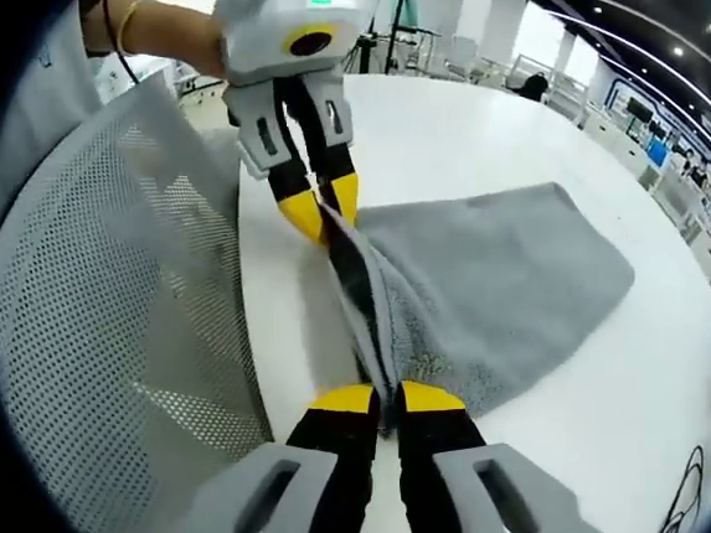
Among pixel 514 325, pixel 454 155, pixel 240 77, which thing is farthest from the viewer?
pixel 454 155

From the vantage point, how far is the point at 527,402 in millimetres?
141

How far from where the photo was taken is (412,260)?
0.20 m

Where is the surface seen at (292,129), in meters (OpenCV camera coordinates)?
(-0.100, -0.208, 0.355)

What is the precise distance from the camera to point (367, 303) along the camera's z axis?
0.15 m

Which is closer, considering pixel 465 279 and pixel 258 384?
pixel 258 384

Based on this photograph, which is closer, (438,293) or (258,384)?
(258,384)

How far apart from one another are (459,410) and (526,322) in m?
0.14

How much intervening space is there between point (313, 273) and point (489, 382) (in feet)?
0.50

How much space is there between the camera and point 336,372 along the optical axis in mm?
160

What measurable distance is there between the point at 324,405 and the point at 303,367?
8.0 centimetres

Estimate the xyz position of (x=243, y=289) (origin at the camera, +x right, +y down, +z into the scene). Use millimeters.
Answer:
(-88, 18, 193)

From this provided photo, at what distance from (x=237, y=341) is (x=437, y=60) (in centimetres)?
362.3

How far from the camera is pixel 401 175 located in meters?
0.29

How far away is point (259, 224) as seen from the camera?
23.3 cm

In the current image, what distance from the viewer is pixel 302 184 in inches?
6.54

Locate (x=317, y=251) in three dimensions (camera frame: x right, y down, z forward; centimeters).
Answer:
(-3.2, -1.3, 21.7)

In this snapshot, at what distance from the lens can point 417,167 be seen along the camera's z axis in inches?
11.77

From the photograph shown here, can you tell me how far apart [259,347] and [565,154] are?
2.262 feet

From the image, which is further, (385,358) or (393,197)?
(393,197)

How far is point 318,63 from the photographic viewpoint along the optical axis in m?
0.13

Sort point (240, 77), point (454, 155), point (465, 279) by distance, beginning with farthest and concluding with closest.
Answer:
point (454, 155) → point (465, 279) → point (240, 77)

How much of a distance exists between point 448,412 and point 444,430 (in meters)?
0.01
